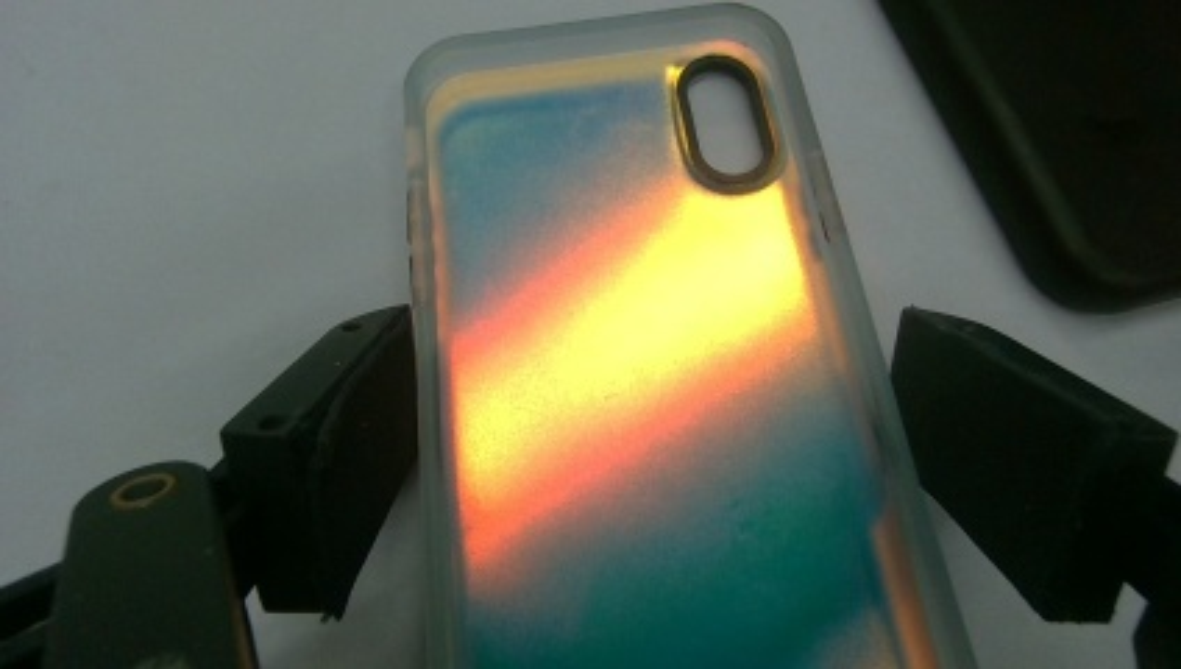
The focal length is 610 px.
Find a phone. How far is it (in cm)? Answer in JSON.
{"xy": [675, 522], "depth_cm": 8.2}
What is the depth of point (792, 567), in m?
0.079
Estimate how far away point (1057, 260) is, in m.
0.103
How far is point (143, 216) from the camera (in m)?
0.115
